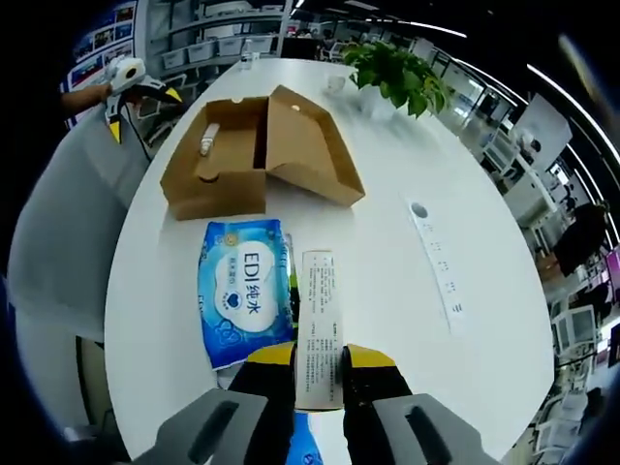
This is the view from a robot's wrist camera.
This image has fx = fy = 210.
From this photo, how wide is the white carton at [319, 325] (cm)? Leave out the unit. 2.6
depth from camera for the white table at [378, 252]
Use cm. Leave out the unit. 32.3
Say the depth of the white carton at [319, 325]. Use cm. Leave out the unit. 11.7
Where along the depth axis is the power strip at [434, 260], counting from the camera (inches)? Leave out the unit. 13.4
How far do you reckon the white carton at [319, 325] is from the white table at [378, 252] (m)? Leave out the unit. 0.230
